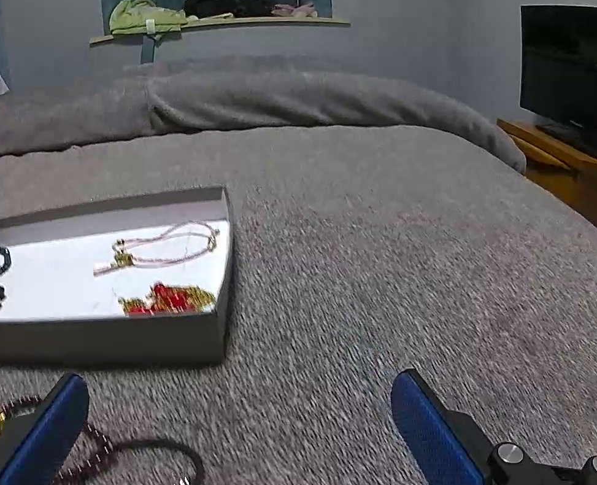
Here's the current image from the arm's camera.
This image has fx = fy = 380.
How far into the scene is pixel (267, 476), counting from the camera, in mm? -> 143
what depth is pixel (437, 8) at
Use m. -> 2.026
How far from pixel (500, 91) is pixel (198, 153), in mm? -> 1803
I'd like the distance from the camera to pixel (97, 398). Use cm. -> 16.9
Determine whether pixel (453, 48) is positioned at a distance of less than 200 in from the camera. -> Yes
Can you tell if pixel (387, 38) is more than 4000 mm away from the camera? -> No
